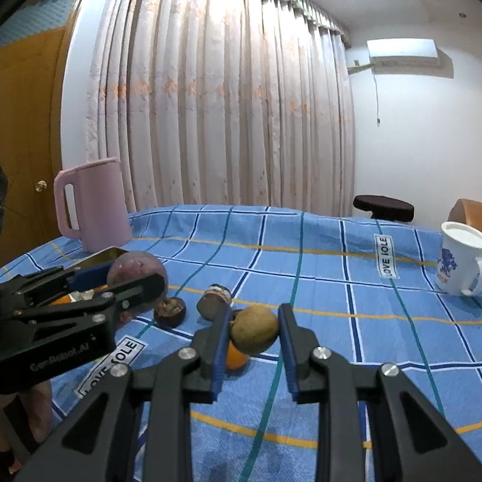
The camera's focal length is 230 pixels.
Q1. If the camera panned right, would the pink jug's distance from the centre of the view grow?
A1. yes

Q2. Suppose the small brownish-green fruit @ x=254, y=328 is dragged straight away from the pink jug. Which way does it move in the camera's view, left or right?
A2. right

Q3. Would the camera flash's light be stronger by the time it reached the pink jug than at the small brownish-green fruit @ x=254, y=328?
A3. no

